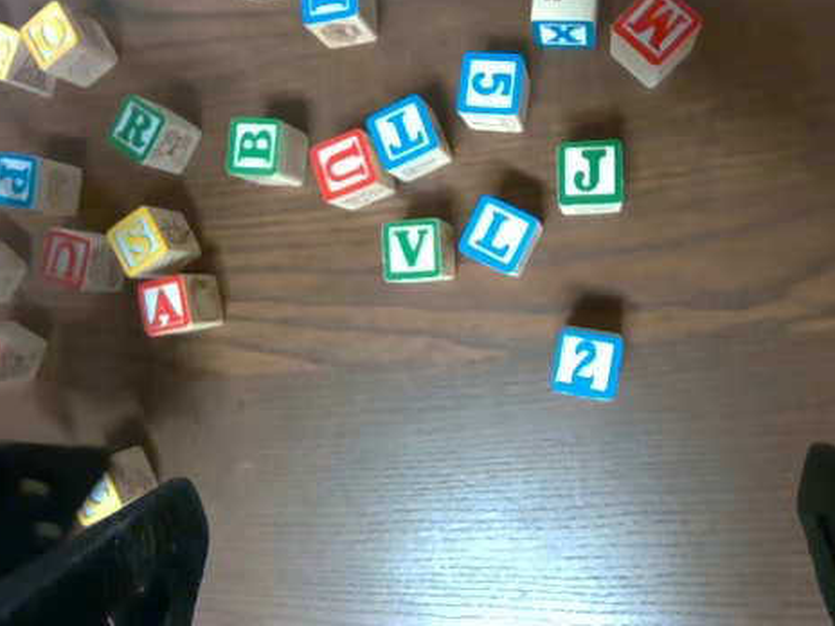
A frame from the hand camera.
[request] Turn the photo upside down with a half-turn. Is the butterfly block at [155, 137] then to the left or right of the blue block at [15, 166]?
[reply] Left.
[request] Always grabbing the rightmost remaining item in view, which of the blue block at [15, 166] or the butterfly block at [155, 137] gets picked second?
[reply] The blue block.
